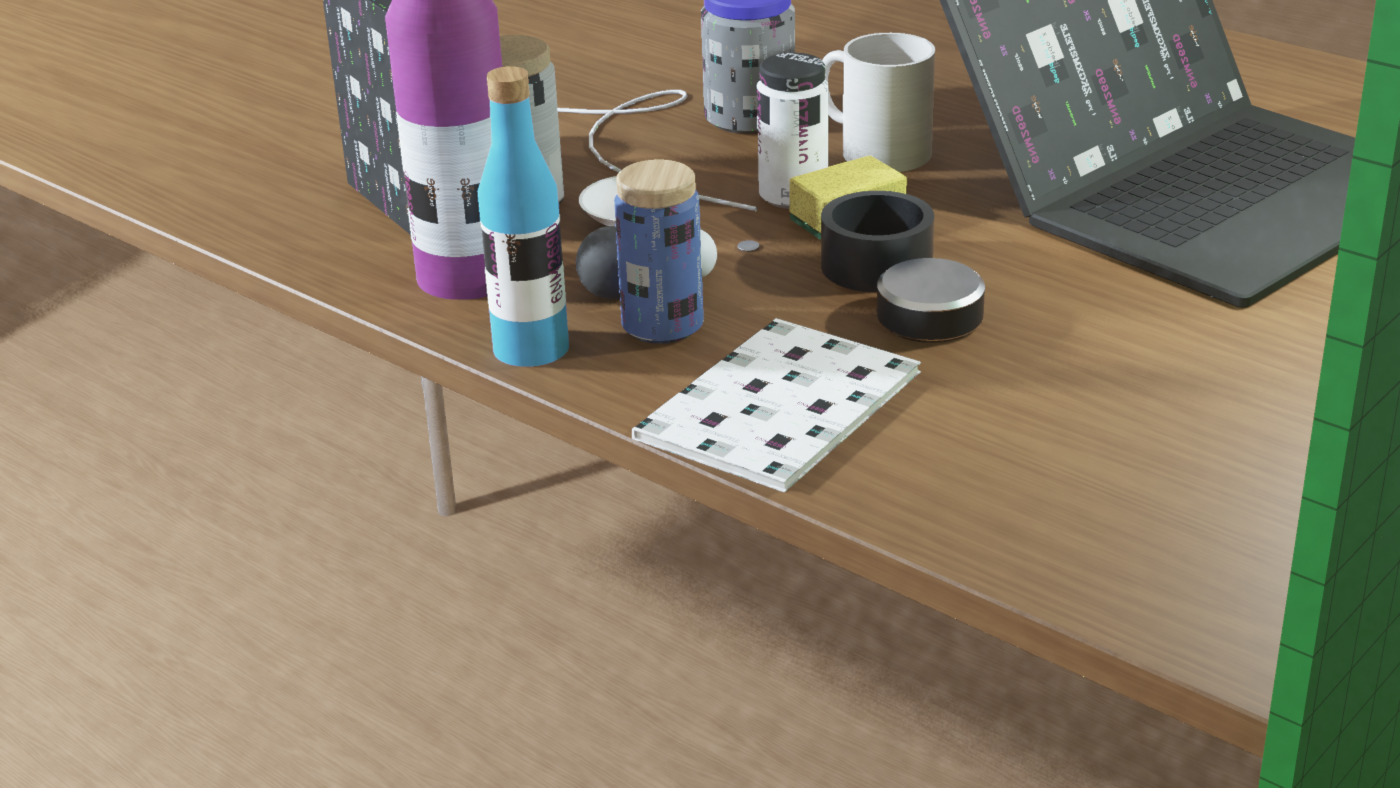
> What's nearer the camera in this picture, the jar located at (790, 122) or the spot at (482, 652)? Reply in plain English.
It looks like the jar located at (790, 122) is nearer.
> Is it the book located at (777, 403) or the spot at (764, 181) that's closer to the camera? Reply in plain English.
The book located at (777, 403) is closer.
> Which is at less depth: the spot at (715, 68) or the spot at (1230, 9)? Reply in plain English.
The spot at (715, 68) is closest.
